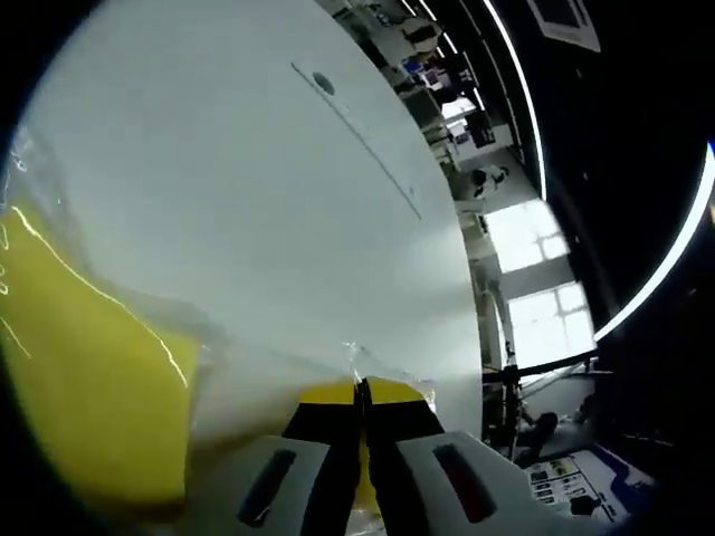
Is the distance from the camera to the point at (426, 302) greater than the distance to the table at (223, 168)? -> yep
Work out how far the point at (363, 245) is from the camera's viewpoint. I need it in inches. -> The camera is 7.7 in from the point at (363, 245).
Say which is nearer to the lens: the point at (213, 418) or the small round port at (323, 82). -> The point at (213, 418), by the look of it.
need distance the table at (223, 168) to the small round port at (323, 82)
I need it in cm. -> They're about 21.2 cm apart.
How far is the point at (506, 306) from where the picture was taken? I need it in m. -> It's 4.057 m away.
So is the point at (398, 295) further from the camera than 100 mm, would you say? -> yep
